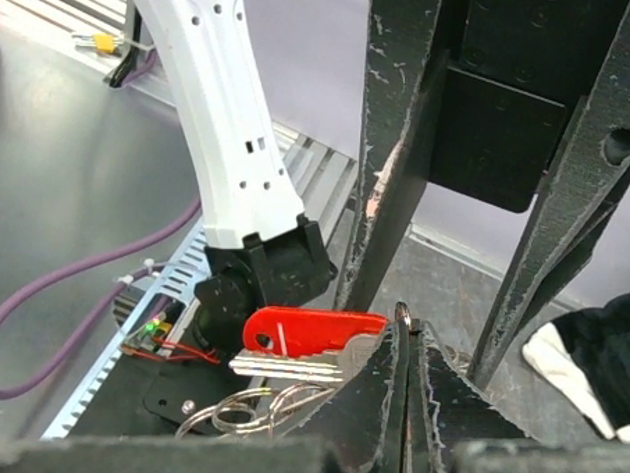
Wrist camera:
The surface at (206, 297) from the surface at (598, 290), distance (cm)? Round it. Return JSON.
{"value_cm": 56}
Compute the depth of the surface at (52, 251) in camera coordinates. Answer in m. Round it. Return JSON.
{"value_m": 0.57}
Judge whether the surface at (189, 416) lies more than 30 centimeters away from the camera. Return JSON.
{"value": true}
